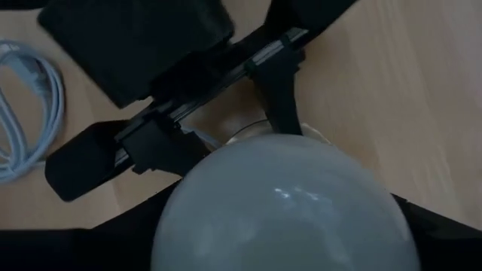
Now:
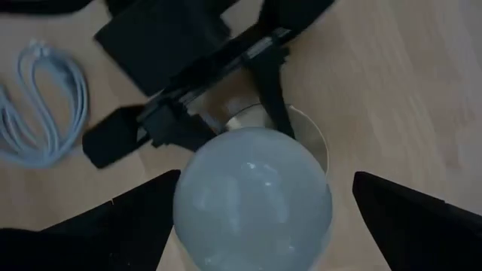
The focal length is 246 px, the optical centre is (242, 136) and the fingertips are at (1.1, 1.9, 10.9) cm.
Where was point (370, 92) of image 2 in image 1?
[381, 118]
